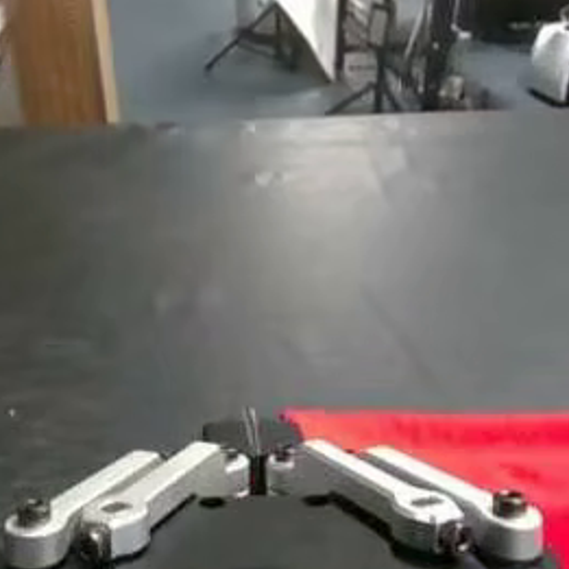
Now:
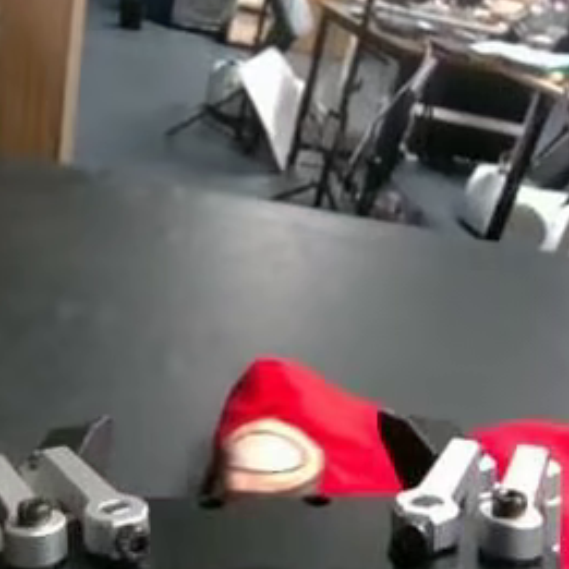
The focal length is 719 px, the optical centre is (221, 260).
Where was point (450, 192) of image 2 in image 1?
[514, 64]
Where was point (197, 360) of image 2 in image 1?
[330, 329]
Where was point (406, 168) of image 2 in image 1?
[460, 48]
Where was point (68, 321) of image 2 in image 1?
[166, 312]
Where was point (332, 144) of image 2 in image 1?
[382, 40]
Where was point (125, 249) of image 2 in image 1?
[208, 208]
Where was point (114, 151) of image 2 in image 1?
[158, 98]
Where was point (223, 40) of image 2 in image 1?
out of view
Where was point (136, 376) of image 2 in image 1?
[263, 365]
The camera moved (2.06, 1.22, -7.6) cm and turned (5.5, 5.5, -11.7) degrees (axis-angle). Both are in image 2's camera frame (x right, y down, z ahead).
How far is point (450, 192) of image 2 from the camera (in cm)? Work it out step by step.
Same point in image 1: (514, 64)
Lens distortion: small
Without the rotation = (514, 64) rotated by (-5.5, -5.5, 11.7) degrees = (457, 194)
Disparity in x = 457 - 450 = 7 px, too small to triangulate
Depth: about 345.9 cm
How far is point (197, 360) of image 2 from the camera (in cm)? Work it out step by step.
Same point in image 1: (330, 329)
Lens distortion: small
Without the rotation = (330, 329) rotated by (-5.5, -5.5, 11.7) degrees = (238, 412)
Disparity in y = 412 - 360 = 52 px
Pixels from centre = 412 - 260 = 152 px
Depth = (focal length * move down - pixels from centre * move ahead) / disparity = (719 * 1.22 - 152 * (-7.6)) / 52 = (877.18 - (-1155.2)) / 52 = 2032.38 / 52 = 39.1 cm
